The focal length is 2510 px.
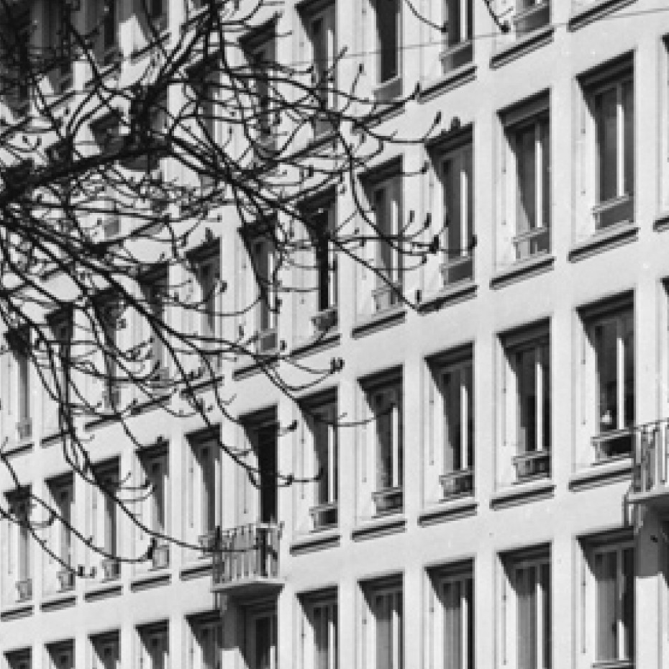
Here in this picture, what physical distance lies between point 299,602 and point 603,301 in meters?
8.82

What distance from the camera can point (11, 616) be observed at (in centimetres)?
4933

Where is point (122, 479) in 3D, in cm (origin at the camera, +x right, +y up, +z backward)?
(-372, -254, -4404)

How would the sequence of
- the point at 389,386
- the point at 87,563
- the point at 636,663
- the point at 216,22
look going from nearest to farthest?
the point at 216,22 < the point at 636,663 < the point at 389,386 < the point at 87,563

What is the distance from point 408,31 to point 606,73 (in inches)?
191

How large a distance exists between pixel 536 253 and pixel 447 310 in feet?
7.28

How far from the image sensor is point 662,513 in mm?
32017

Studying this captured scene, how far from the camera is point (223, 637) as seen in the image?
137 ft

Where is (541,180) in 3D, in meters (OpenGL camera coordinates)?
(2.90, 2.15, -35.36)

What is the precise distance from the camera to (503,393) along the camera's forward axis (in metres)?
35.4

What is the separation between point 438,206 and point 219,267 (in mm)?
6249

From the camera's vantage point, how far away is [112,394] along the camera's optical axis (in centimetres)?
952

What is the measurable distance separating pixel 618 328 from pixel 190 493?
11692 millimetres

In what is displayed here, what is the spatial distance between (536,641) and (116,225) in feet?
31.2

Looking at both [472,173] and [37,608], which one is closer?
[472,173]

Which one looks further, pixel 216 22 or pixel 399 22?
pixel 399 22

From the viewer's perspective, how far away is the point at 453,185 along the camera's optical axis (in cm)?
3720

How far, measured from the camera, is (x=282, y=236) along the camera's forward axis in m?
9.13

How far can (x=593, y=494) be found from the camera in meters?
33.2

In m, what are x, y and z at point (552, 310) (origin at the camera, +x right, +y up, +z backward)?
(2.98, 0.33, -34.44)

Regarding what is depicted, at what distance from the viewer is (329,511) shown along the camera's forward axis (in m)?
39.3

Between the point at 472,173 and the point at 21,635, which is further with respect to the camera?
the point at 21,635

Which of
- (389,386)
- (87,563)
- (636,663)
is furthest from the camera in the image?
(87,563)
